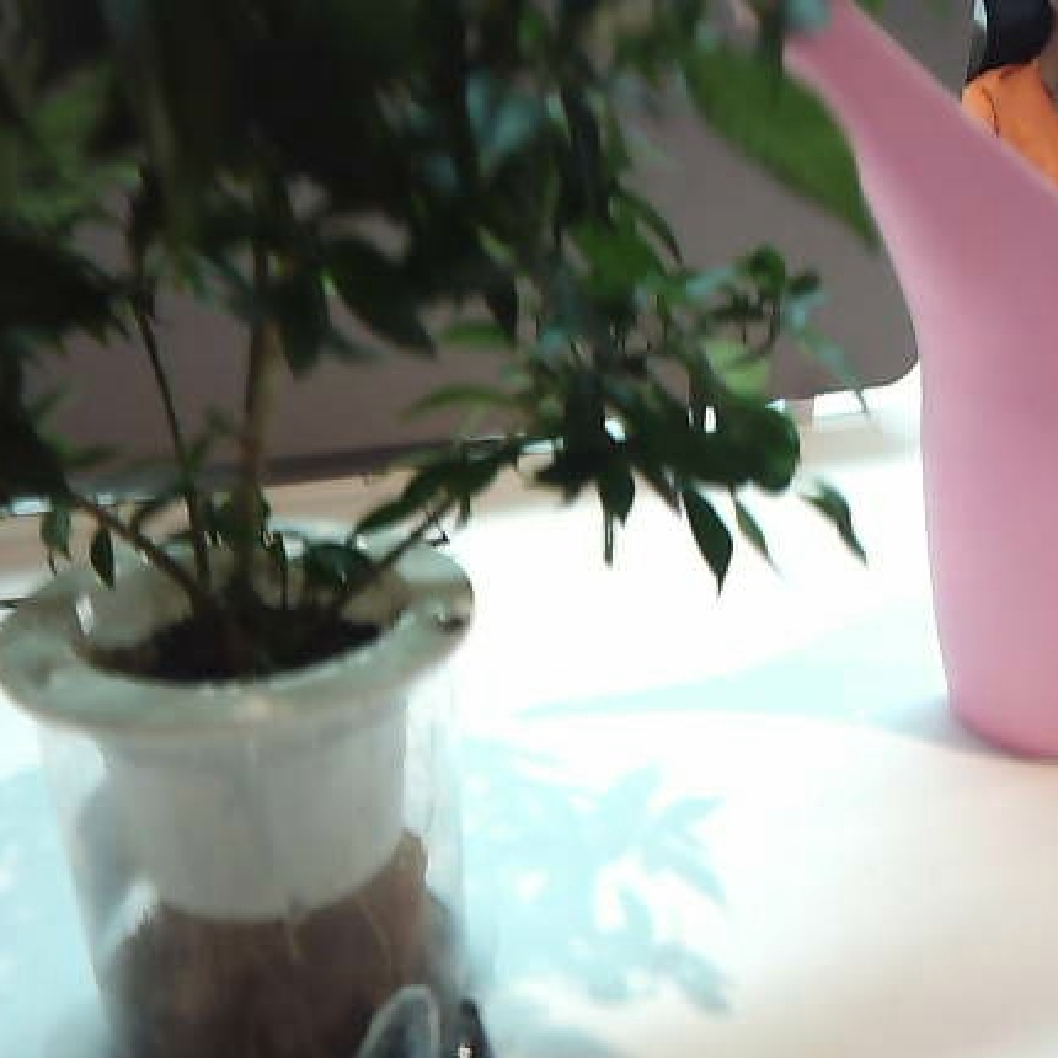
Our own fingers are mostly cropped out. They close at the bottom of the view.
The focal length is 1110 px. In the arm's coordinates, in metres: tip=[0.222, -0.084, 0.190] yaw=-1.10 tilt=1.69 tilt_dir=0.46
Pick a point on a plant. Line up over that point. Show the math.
Plant: at (399, 173)
Where the gripper would land: below the image
Offset right in the image ≈ -0.011 m
Offset up in the image ≈ 0.102 m
Image right, in the arm's axes = (cos(yaw), sin(yaw)) = (cos(-1.10), sin(-1.10)) = (0.454, -0.891)
Image up, in the arm's axes = (-sin(yaw), cos(yaw)) = (0.891, 0.454)
Move = offset right × image right + offset up × image up = -0.011 × (0.454, -0.891) + 0.102 × (0.891, 0.454) = (0.086, 0.056) m
Goal = tip + move = (0.222, -0.084) + (0.086, 0.056) = (0.308, -0.028) m
Length of the move = √(0.086² + 0.056²) = 0.103 m
Lined up to begin with (within 0.02 m)? 0.103 ≥ 0.02, so no
